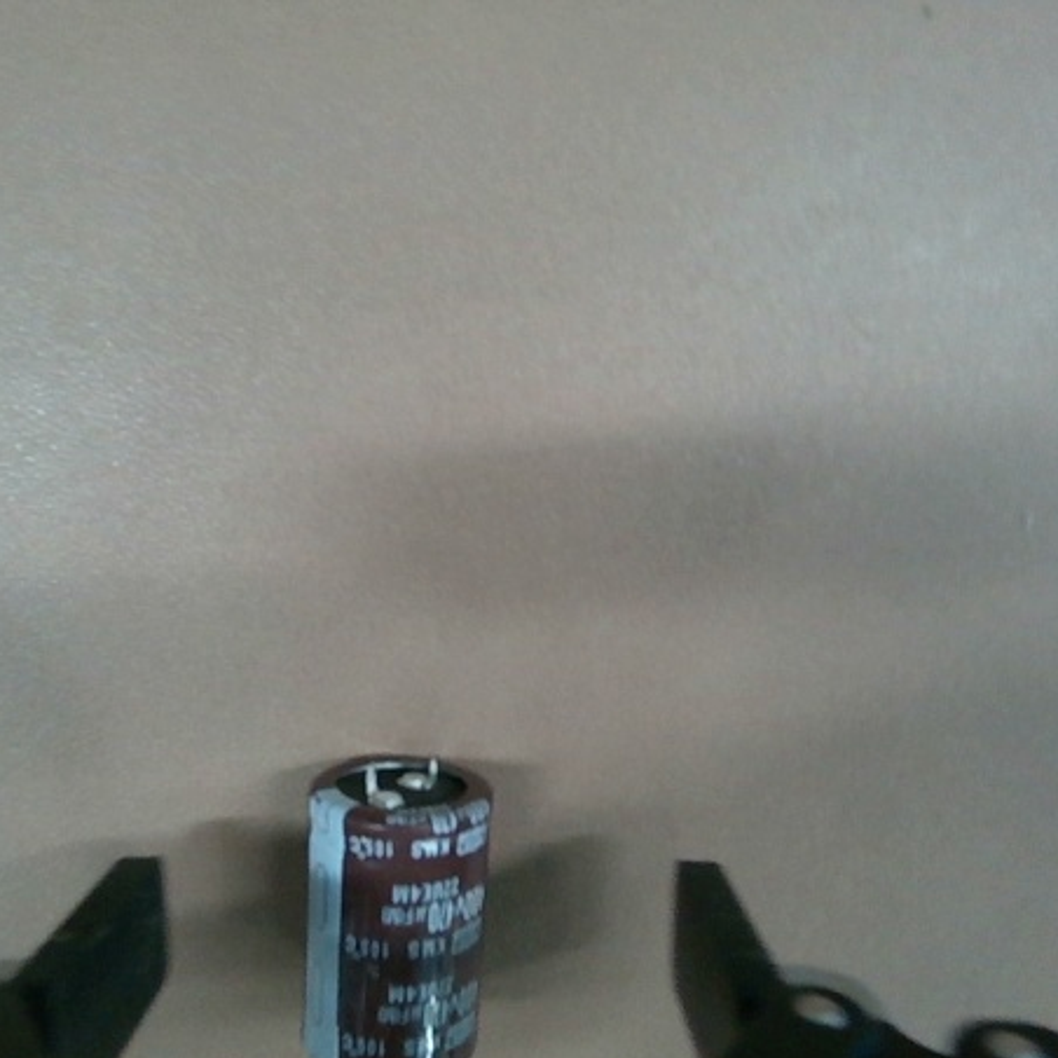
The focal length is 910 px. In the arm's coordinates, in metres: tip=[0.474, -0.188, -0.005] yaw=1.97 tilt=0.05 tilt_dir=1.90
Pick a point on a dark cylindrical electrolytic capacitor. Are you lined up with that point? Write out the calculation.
Dark cylindrical electrolytic capacitor: at (399, 853)
Going straight down, the gripper lands at: (418, 914)
Offset right in the image ≈ -0.001 m
Offset up in the image ≈ 0.022 m
Image right, in the arm's axes = (cos(yaw), sin(yaw)) = (cos(1.97), sin(1.97)) = (-0.389, 0.921)
Image up, in the arm's axes = (-sin(yaw), cos(yaw)) = (-0.921, -0.389)
Move = offset right × image right + offset up × image up = -0.001 × (-0.389, 0.921) + 0.022 × (-0.921, -0.389) = (-0.020, -0.009) m
Target = tip + move = (0.474, -0.188) + (-0.020, -0.009) = (0.454, -0.197) m
Length of the move = √((-0.020)² + (-0.009)²) = 0.022 m
Lined up (within 0.02 m)? 0.022 ≥ 0.02, so no
